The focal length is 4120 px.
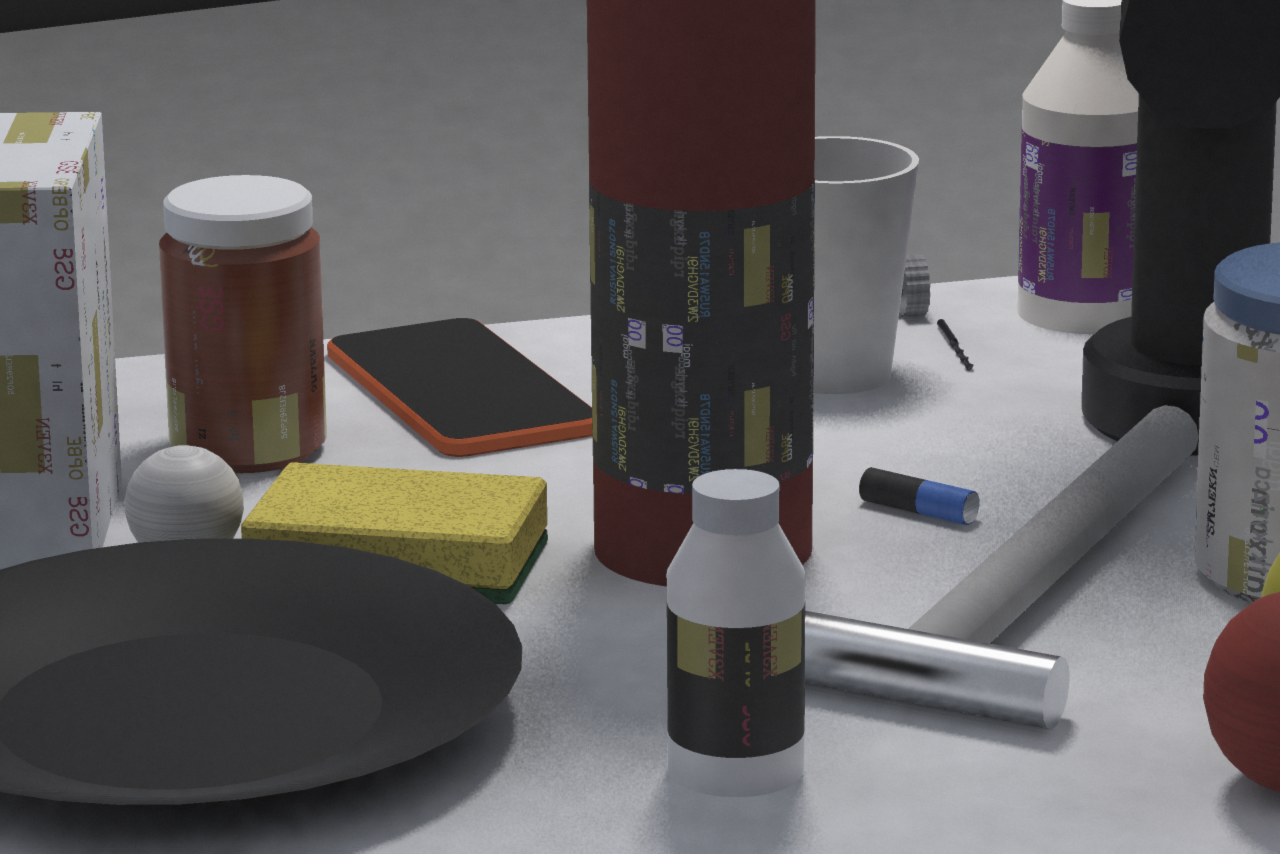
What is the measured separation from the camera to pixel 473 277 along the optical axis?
4339 mm

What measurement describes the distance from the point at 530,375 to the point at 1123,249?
0.285 meters

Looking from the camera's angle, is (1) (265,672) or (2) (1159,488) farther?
(2) (1159,488)

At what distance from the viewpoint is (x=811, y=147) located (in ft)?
5.225

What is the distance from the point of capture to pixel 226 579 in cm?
159.6

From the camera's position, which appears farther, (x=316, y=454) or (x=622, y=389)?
(x=316, y=454)

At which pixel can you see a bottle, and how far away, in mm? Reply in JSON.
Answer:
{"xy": [1078, 178], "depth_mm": 1886}

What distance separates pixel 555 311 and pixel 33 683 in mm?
2713

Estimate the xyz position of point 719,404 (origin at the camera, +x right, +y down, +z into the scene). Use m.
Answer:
(0.031, -0.009, 1.594)

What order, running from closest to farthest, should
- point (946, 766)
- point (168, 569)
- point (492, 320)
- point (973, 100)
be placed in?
1. point (946, 766)
2. point (168, 569)
3. point (492, 320)
4. point (973, 100)

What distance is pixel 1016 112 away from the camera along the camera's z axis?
4.925 metres

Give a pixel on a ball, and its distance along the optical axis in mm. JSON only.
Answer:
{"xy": [183, 497], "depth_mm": 1623}

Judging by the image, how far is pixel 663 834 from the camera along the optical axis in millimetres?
1412

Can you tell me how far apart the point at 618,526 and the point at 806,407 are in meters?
0.088

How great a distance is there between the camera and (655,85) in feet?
5.101

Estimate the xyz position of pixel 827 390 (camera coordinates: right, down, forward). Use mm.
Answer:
(83, -16, 1834)

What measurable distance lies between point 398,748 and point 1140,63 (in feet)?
1.552

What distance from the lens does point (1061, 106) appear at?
6.167 ft

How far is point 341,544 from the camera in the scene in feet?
5.284
